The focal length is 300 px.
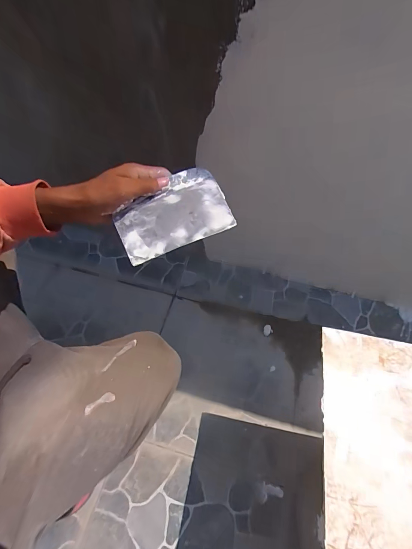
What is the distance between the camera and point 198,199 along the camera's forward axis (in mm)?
395

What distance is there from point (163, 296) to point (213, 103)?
1.759ft

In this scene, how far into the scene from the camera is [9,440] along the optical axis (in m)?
0.42

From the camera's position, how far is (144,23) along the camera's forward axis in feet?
1.59

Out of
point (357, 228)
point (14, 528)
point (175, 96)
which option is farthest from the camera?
point (357, 228)

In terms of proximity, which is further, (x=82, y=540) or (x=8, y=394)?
(x=82, y=540)

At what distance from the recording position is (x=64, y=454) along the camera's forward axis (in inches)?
15.78

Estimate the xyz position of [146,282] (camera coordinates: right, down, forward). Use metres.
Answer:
(-0.181, 0.023, 0.917)

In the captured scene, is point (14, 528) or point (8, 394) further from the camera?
point (8, 394)

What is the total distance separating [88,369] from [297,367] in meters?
0.56

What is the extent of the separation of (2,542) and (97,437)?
0.16 meters

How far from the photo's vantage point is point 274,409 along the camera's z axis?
74.7cm

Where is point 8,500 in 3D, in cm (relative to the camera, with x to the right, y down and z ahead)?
(-25.0, 28.6, 37.9)

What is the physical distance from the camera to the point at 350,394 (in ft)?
1.38

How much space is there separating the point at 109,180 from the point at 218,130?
0.32 metres

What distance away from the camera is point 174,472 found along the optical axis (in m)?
0.67

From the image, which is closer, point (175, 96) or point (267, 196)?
point (175, 96)

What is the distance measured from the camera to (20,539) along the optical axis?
15.13 inches

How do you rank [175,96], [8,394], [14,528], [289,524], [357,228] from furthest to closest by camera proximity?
[357,228]
[289,524]
[175,96]
[8,394]
[14,528]

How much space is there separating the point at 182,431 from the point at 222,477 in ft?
0.43

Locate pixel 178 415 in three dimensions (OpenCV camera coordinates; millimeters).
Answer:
(-68, 342, 729)

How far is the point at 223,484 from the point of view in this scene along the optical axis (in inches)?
26.27

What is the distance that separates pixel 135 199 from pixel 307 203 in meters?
0.50
